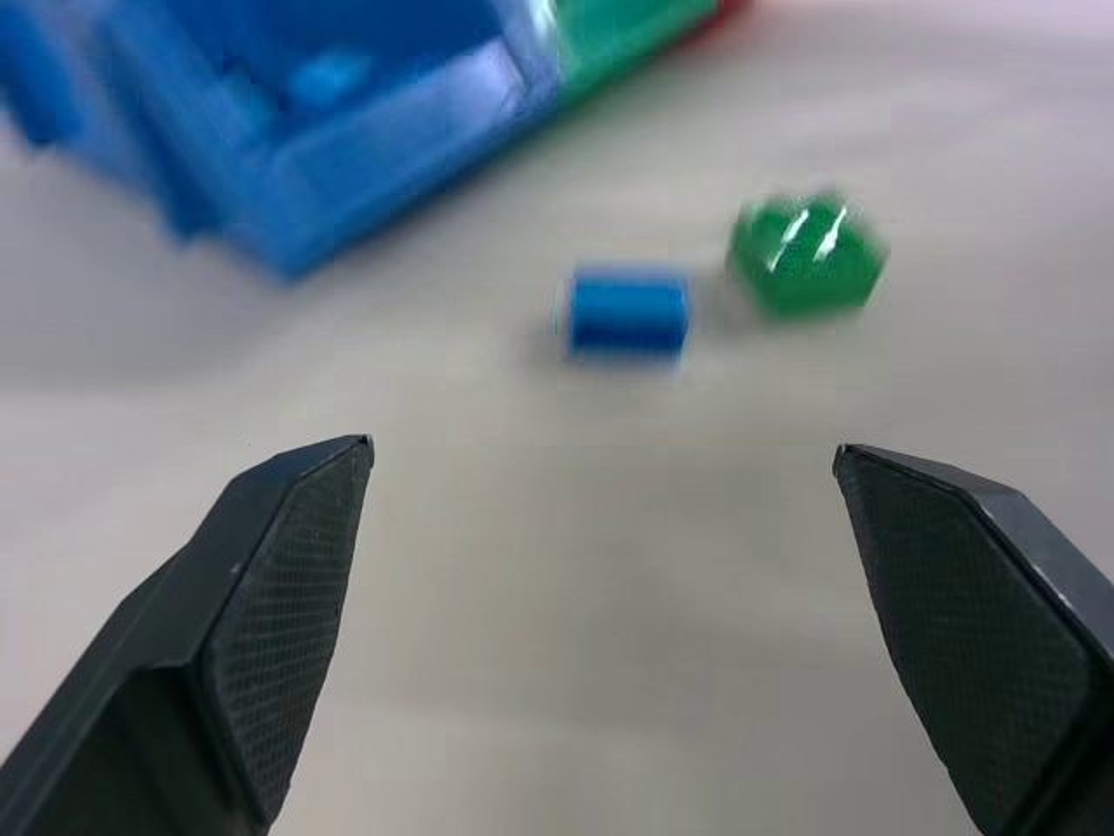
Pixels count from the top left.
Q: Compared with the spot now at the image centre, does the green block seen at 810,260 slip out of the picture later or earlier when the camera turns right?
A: Later.
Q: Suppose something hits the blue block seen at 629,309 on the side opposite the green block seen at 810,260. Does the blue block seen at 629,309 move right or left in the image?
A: Right.
